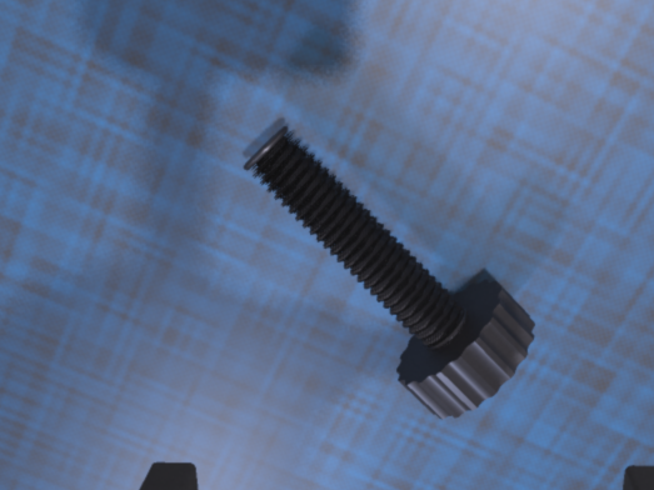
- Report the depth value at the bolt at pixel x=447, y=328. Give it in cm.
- The z-distance from the camera to the bolt at pixel x=447, y=328 is 20.8 cm.
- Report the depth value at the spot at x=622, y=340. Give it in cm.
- The z-distance from the camera to the spot at x=622, y=340 is 23.1 cm.
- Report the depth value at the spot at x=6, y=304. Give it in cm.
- The z-distance from the camera to the spot at x=6, y=304 is 24.7 cm.
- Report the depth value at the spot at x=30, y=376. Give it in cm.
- The z-distance from the camera to the spot at x=30, y=376 is 25.5 cm.
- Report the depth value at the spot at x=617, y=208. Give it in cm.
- The z-distance from the camera to the spot at x=617, y=208 is 21.7 cm.
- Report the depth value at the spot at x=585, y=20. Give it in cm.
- The z-distance from the camera to the spot at x=585, y=20 is 20.1 cm.
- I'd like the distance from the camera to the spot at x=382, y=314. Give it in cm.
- The picture puts the spot at x=382, y=314 at a depth of 23.6 cm.
